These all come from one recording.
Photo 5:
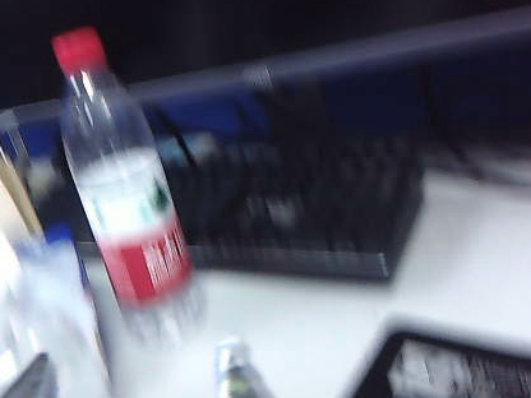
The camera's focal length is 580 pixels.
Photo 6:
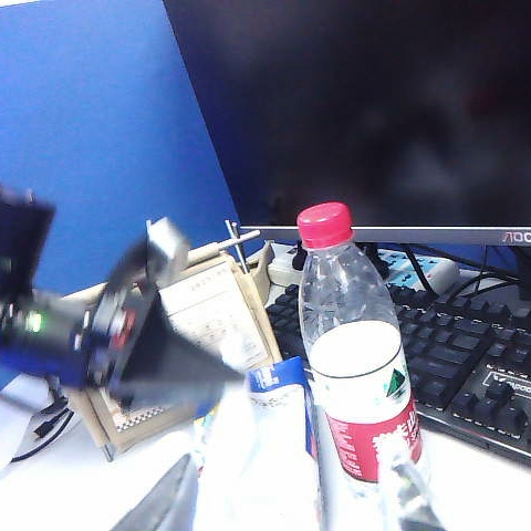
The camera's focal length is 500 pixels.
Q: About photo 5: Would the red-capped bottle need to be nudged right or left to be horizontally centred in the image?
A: right
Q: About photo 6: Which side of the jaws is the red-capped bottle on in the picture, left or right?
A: right
